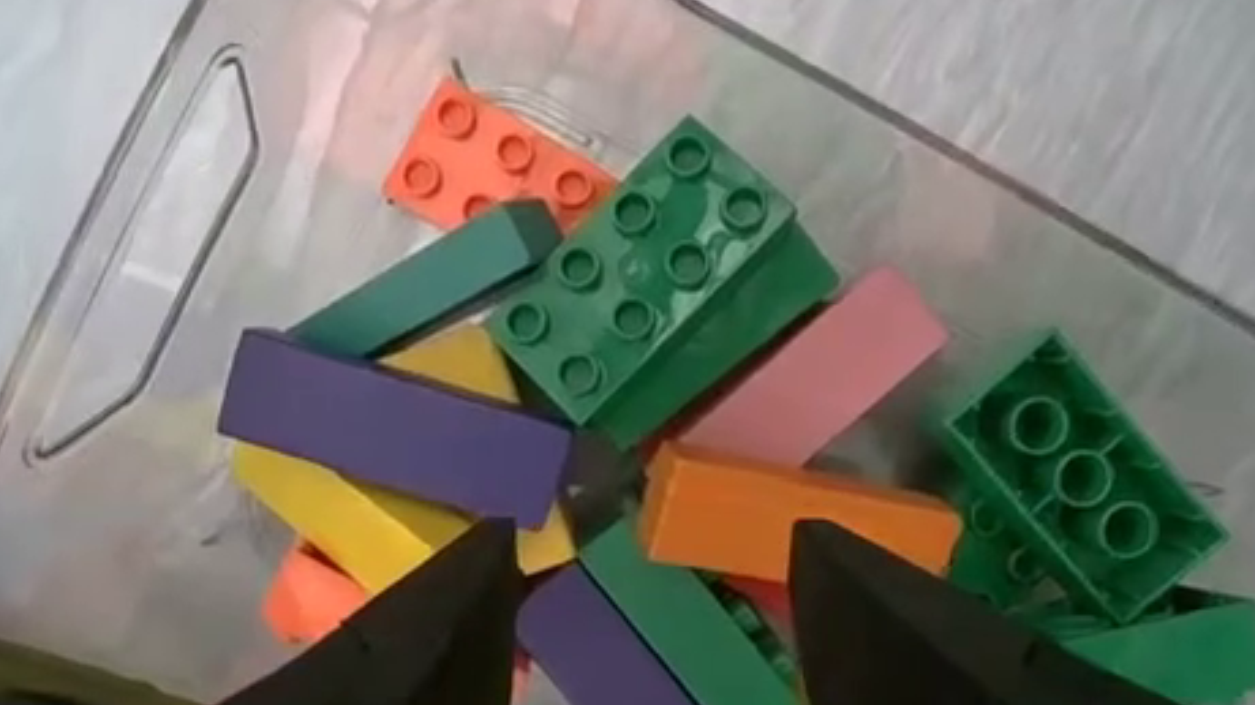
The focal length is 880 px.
What's the overall length of the purple long brick seen at (x=445, y=445)? Answer in a sentence.

The physical length of the purple long brick seen at (x=445, y=445) comes to roughly 76mm.

From this vantage point, how far off is the yellow brick seen at (x=379, y=529)? Answer in a sentence.

The depth of the yellow brick seen at (x=379, y=529) is 201mm.

the purple long brick seen at (x=445, y=445) how wide
Answer in a sentence.

The purple long brick seen at (x=445, y=445) is approximately 24mm in width.

